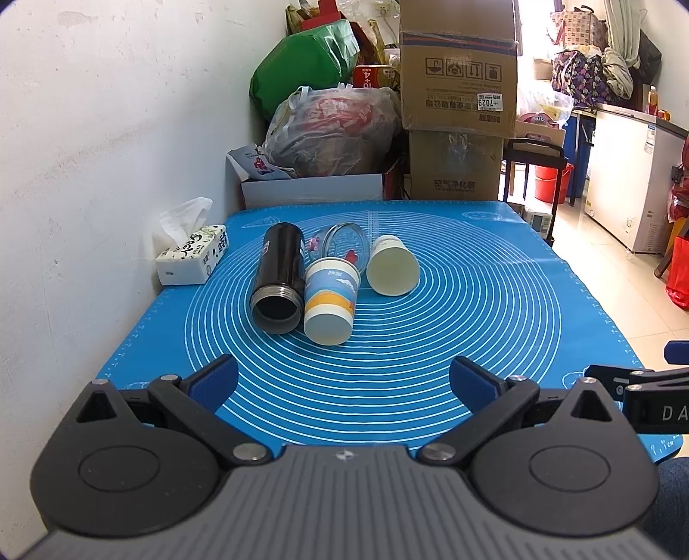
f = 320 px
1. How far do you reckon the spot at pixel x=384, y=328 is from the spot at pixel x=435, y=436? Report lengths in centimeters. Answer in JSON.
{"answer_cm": 15.0}
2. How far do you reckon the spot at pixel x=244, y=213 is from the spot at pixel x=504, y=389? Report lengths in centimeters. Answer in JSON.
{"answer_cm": 75.1}
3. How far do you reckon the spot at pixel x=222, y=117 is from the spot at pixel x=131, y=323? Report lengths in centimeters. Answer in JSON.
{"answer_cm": 53.3}
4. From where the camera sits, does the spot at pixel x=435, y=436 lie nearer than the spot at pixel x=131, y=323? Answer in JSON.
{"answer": true}
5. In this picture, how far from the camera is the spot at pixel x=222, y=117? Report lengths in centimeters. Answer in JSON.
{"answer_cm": 67.2}
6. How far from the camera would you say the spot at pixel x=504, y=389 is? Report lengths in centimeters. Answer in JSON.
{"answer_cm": 9.3}
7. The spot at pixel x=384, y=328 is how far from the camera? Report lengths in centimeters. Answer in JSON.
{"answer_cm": 36.5}
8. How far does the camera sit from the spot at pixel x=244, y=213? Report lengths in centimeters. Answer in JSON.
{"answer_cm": 75.0}
